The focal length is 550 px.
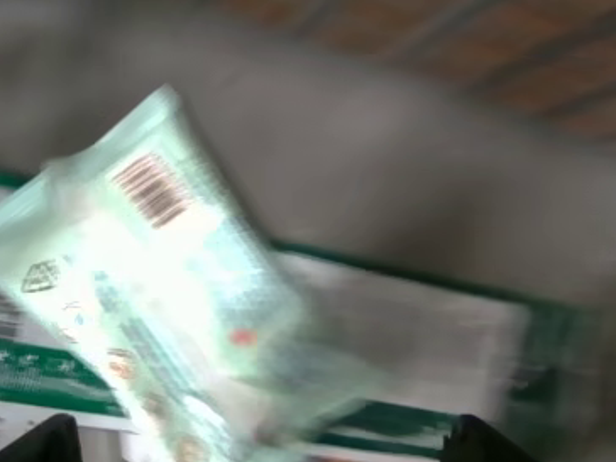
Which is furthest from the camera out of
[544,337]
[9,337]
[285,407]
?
[544,337]

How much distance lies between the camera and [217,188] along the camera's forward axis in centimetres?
19.3

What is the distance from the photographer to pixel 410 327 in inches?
8.57

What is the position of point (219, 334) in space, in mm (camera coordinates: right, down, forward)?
(-31, 36, 187)

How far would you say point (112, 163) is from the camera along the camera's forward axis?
0.579 feet

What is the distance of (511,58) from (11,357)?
194 millimetres

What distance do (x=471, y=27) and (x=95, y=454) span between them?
18.4 cm

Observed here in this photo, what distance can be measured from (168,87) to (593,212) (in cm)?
18.6

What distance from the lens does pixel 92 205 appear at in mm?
174

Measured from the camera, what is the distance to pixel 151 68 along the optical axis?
0.190m

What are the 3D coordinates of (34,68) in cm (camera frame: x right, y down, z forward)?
(-9.2, -5.5, 17.8)

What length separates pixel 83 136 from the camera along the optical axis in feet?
0.600

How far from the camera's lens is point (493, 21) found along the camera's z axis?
6.80 inches

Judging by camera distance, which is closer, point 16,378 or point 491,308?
point 16,378

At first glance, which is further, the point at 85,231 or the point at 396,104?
the point at 396,104

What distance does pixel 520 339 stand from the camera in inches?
9.29

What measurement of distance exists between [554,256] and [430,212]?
0.062 metres

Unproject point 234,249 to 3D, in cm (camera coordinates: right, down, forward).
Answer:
(-2.6, 0.7, 18.9)

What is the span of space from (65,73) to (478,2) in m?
0.132

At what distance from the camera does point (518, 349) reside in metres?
0.235

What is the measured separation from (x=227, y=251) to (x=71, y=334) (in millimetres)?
58

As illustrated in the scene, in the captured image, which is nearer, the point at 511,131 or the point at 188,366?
the point at 188,366

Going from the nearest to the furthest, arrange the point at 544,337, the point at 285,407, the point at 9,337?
the point at 9,337 < the point at 285,407 < the point at 544,337
